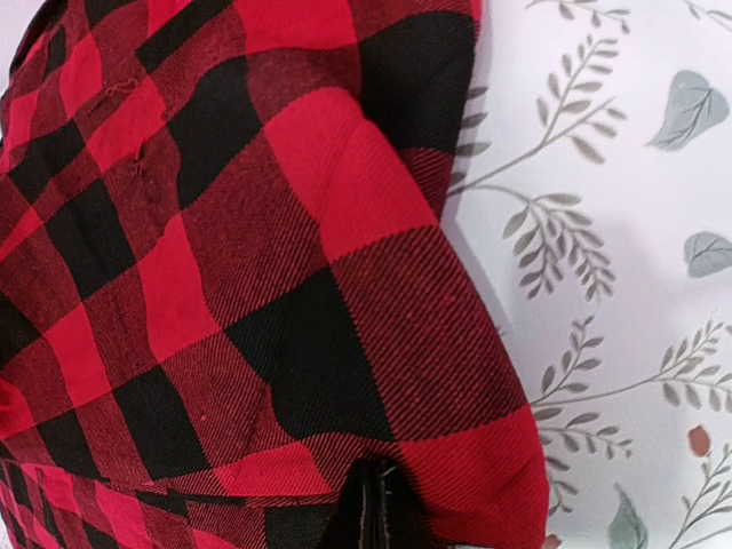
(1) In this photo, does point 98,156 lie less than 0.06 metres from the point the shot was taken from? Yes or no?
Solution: No.
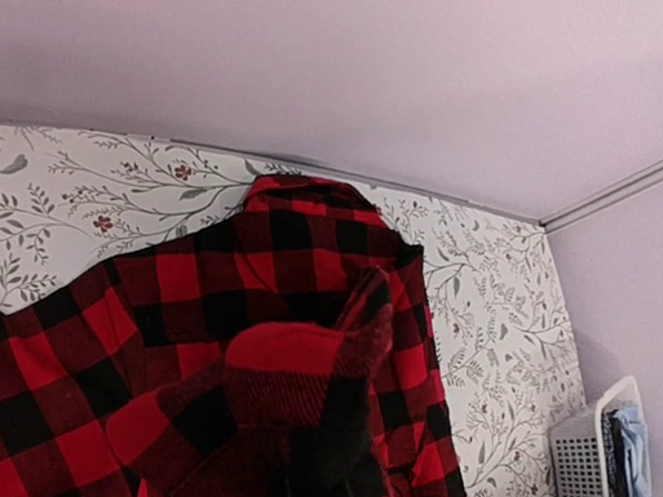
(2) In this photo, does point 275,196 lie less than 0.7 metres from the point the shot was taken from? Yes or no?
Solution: Yes.
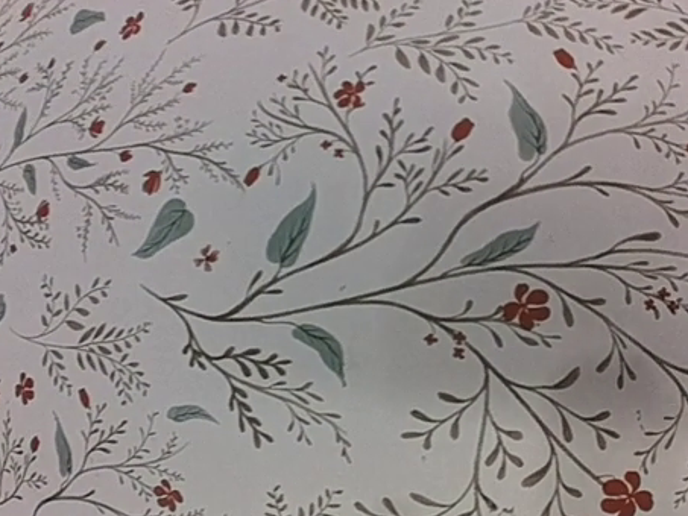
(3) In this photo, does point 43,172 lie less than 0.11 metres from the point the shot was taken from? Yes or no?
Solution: No.
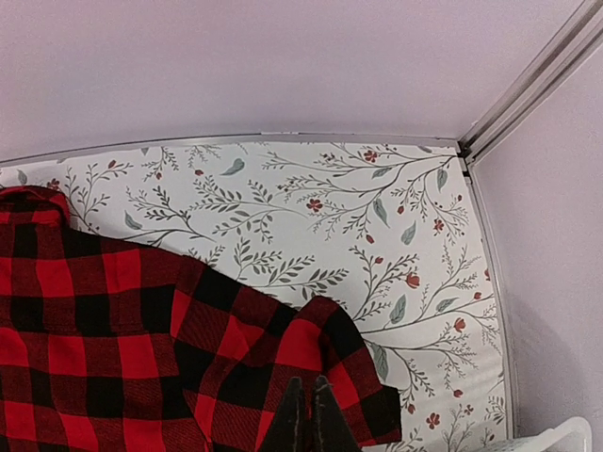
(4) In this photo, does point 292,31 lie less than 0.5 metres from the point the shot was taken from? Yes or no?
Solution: Yes.
